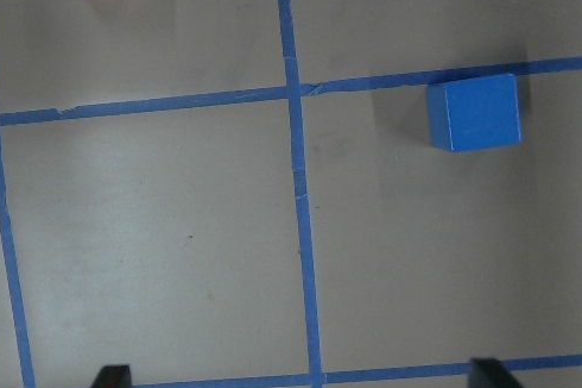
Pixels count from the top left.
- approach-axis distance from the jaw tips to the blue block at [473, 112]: 9.2 inches
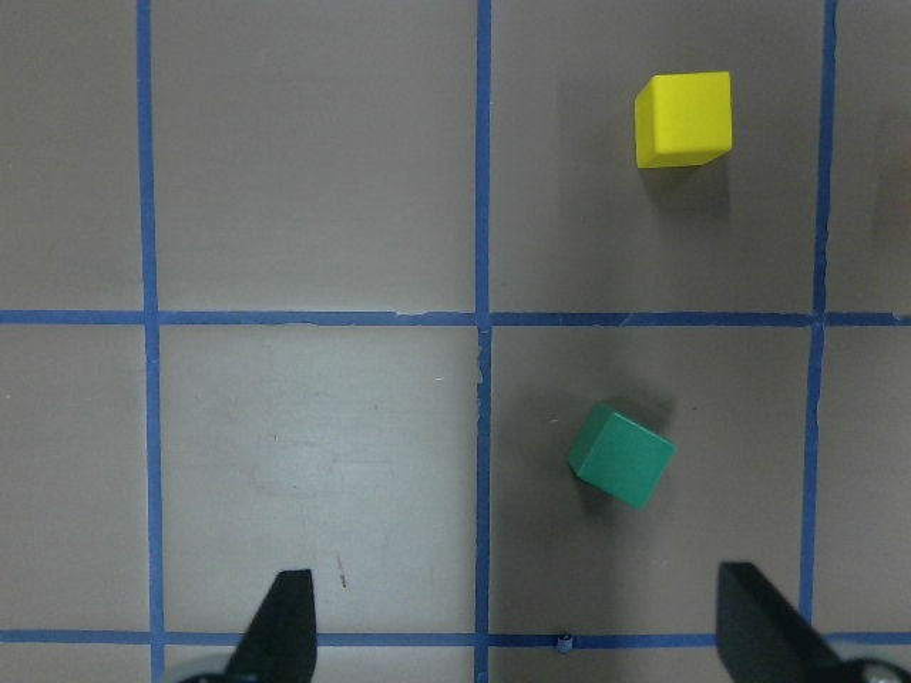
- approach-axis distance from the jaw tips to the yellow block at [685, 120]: 11.0 inches
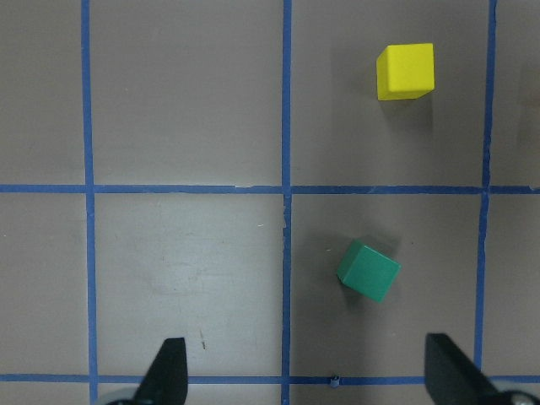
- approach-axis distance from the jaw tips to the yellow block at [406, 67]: 11.0 inches
